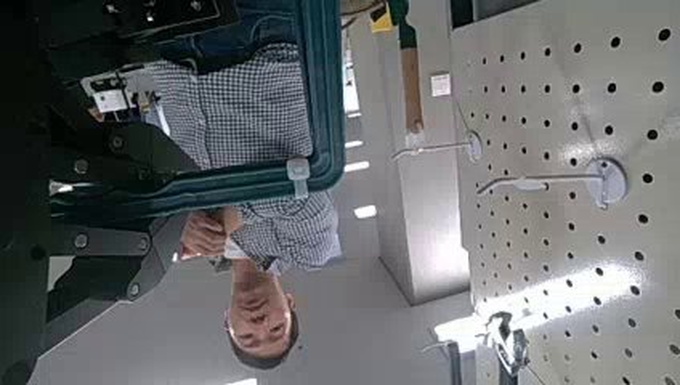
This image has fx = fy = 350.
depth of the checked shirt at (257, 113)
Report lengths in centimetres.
around 70.5 cm

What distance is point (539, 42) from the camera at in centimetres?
around 28.5 cm

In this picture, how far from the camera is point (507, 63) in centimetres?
around 32.8 cm

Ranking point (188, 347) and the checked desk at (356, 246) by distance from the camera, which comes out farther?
not in view

